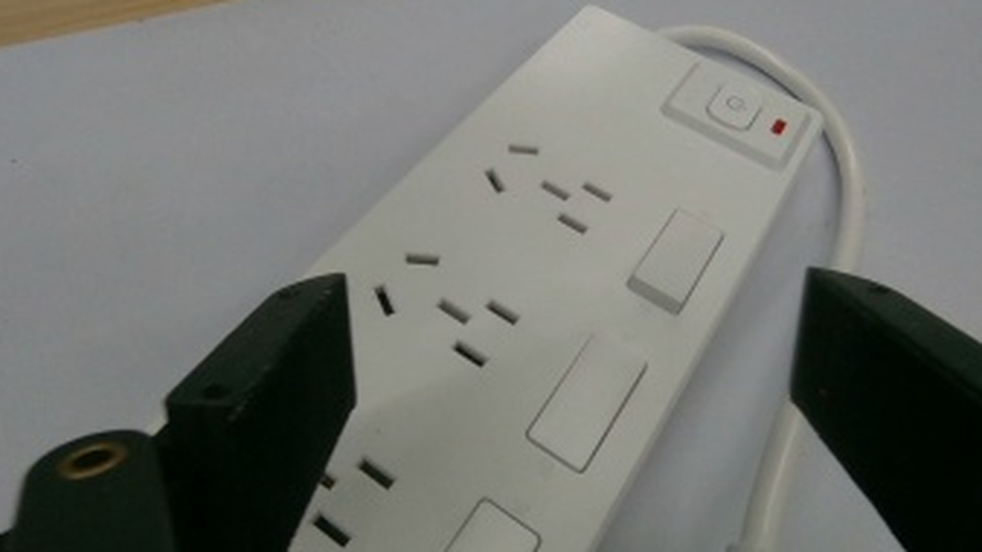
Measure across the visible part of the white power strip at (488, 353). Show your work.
Actual size ~ 8.5 cm
Edge pixels: (321, 262), (650, 441)
Apparent size = sqrt((650 - 321)**2 + (441 - 262)**2) = 375 px
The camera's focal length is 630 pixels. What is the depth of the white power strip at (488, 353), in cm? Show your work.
Depth = focal length * actual size / apparent size = 630 * 8.5 / 375 = 14.3 cm
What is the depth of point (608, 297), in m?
0.15
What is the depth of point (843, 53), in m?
0.24
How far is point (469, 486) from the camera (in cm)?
12.3
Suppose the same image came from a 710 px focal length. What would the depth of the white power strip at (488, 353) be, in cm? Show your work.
Depth = focal length * actual size / apparent size = 710 * 8.5 / 375 = 16.1 cm
